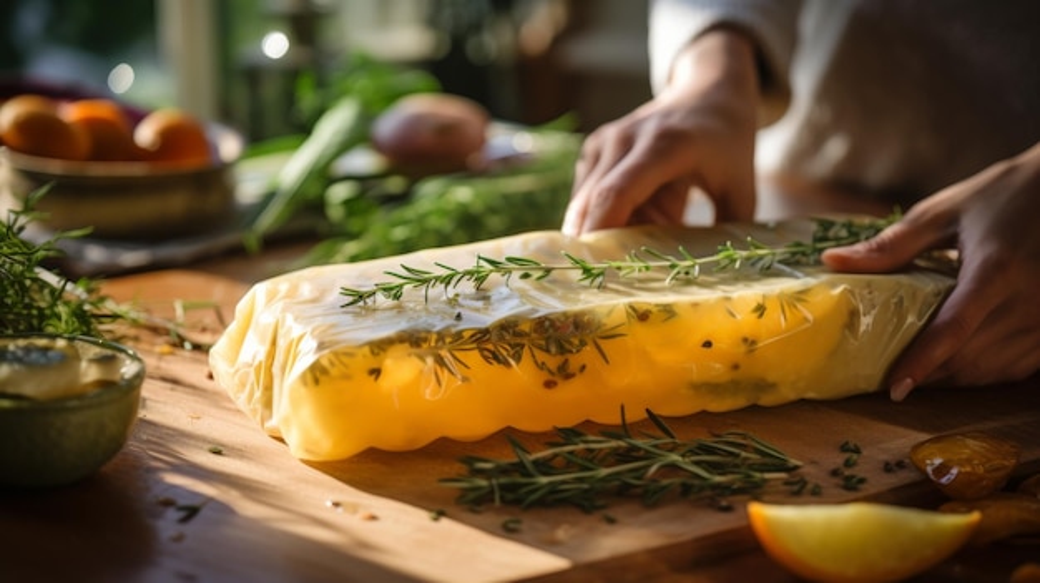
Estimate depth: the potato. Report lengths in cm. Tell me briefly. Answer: Maybe 133.3 centimeters.
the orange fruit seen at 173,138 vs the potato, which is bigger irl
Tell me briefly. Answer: my pick is the potato
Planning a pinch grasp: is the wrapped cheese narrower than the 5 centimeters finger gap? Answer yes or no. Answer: No
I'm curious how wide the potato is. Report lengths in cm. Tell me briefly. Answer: Somewhere near 5.8 centimeters.
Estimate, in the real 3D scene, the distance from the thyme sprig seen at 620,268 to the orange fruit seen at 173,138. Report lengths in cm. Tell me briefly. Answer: They're about 42.3 centimeters apart.
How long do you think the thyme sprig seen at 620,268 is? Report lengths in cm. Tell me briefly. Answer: Around 28.3 centimeters long.
